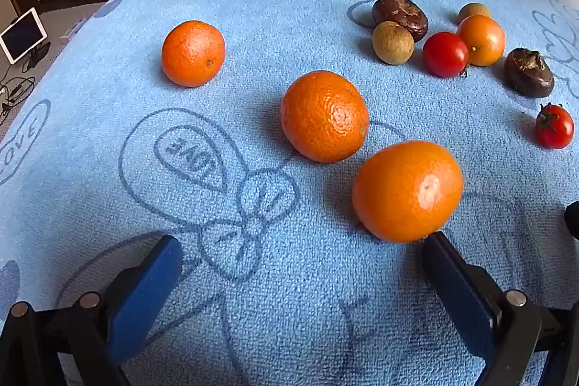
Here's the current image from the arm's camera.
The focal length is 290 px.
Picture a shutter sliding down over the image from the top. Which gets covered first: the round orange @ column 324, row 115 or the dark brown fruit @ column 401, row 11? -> The dark brown fruit.
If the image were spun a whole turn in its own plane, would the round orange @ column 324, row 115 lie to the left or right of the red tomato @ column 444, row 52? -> Left.
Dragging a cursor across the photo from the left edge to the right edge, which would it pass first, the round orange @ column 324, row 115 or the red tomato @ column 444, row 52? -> The round orange.
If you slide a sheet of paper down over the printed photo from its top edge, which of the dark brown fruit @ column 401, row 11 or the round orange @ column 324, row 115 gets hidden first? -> The dark brown fruit.
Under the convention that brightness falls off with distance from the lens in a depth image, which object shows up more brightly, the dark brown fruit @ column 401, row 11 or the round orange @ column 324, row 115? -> The round orange.
